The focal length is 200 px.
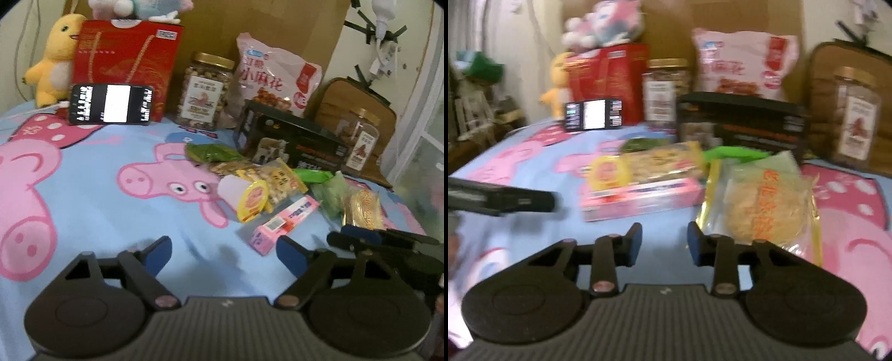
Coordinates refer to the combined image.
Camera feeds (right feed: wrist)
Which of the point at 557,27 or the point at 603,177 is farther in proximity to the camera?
the point at 557,27

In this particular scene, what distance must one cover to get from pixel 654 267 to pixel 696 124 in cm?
21.2

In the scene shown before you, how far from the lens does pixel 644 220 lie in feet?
0.66

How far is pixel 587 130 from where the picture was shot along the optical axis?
1.548 feet

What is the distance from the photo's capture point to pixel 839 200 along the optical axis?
0.625 feet

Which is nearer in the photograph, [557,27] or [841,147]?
[841,147]

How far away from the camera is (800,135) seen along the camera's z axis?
22.4 cm

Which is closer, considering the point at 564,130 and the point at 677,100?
the point at 677,100

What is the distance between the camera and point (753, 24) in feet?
1.11

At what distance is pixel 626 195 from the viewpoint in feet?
0.65

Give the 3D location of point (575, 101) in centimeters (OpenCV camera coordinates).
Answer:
(-22.0, -19.0, 45.9)

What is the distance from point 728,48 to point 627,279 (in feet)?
1.45

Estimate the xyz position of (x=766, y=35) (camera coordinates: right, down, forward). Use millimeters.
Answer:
(226, -312, 332)

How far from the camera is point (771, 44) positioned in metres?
0.33

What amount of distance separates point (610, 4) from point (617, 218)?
1.693 feet

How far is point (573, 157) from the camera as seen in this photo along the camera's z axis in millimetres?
336

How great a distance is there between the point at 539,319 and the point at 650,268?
0.12 m

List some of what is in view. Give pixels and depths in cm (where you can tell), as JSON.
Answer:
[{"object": "brown case", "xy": [821, 95], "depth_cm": 33.4}, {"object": "gold-edged noodle cake packet", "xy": [762, 205]}, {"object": "pink box", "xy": [642, 195], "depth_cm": 19.9}]
